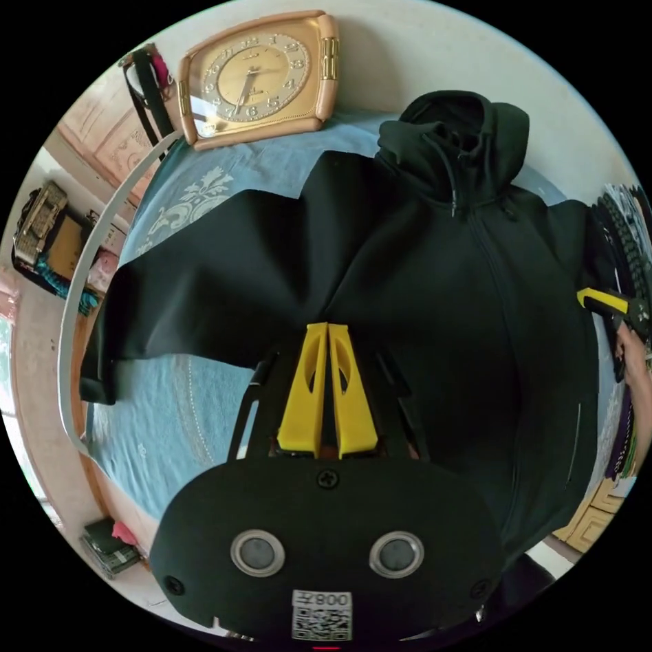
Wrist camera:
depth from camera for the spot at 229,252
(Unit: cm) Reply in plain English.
Measured from the camera, the spot at 229,252 is 25.0 cm away.
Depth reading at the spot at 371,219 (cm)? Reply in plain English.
The depth at the spot at 371,219 is 20.2 cm.
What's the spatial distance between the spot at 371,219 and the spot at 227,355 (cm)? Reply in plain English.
As the crow flies, the spot at 371,219 to the spot at 227,355 is 23.4 cm.
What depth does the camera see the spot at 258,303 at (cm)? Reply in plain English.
Measured from the camera, the spot at 258,303 is 23.5 cm away.
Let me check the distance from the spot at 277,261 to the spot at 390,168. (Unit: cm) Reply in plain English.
The spot at 277,261 and the spot at 390,168 are 20.0 cm apart.
